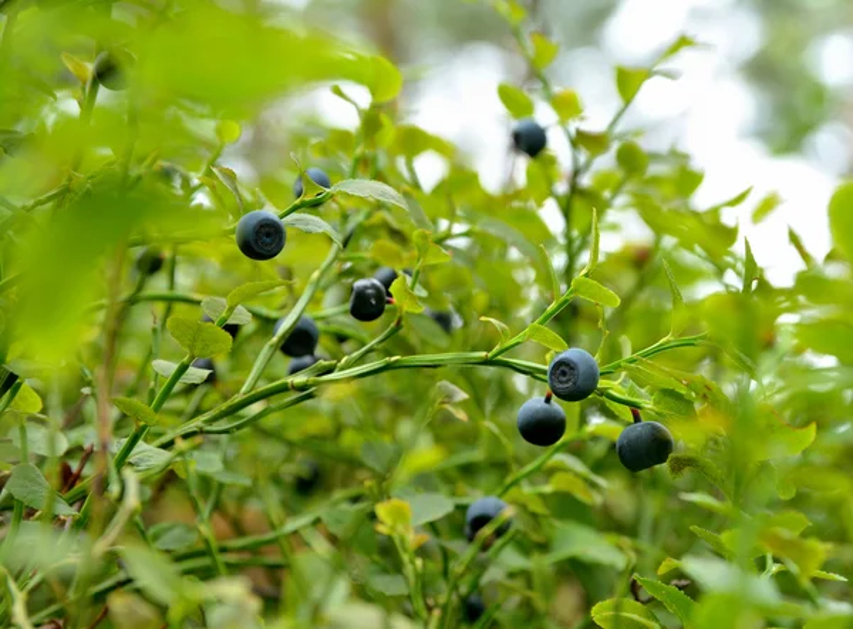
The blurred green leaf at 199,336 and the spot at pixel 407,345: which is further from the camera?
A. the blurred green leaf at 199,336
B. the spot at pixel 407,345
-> B.
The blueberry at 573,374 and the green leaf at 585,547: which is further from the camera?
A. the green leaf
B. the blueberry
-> A.
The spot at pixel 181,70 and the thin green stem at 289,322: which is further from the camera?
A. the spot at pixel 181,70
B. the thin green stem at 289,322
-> B.
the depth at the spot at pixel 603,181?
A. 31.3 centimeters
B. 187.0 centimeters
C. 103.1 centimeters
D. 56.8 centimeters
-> A.
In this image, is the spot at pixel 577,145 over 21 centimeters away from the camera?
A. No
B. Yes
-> B.
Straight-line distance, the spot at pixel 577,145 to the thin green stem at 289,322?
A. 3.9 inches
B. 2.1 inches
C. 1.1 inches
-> A.
